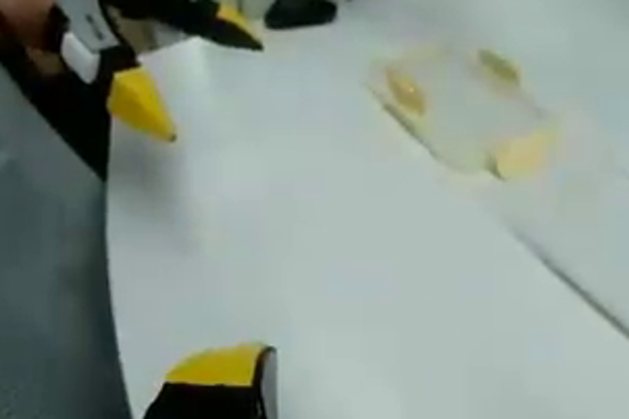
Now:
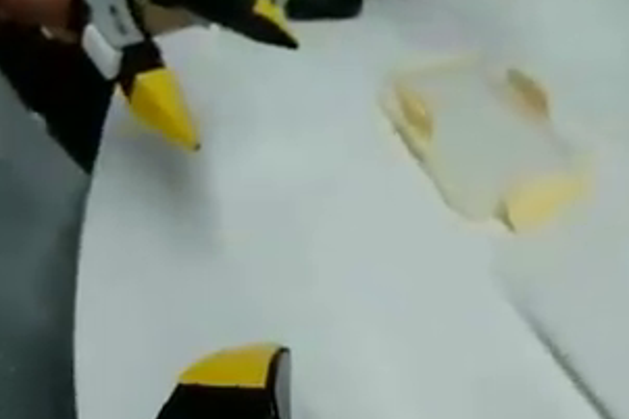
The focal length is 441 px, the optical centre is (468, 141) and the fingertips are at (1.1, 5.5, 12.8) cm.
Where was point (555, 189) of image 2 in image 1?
[537, 145]
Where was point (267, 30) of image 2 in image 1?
[234, 35]
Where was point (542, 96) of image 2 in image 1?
[513, 72]
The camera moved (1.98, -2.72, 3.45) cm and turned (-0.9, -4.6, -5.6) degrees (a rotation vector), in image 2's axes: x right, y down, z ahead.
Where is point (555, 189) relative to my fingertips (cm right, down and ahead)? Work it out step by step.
In image 1: (537, 145)
Lens distortion: small
Corrected for the turn = (537, 145) rotated by (0.9, 4.6, 5.6) degrees = (573, 147)
Disparity in y = 147 − 189 = -42 px
Pixels from centre = 147 − 141 = 6 px
Depth = (focal length × move down − pixels from centre × move ahead) ÷ disparity = (441 × (-2.72) − 6 × 3.45) ÷ (-42) = (-1199.52 − 20.7) ÷ (-42) = -1220.22 ÷ (-42) = 29.1 cm
Right of the camera = (x − centre x) × depth ÷ focal length = (555 − 468) × 29.1 ÷ 441 = 5.7 cm
Down from the camera = (y − centre y) × depth ÷ focal length = (189 − 141) × 29.1 ÷ 441 = 3.2 cm
From the fingertips = (right, down, depth) − fingertips = (5.7, 3.2, 29.1) − (1.1, 5.5, 12.8) = (4.6, -2.3, 16.3) cm
Is that point where the fingertips would close? no
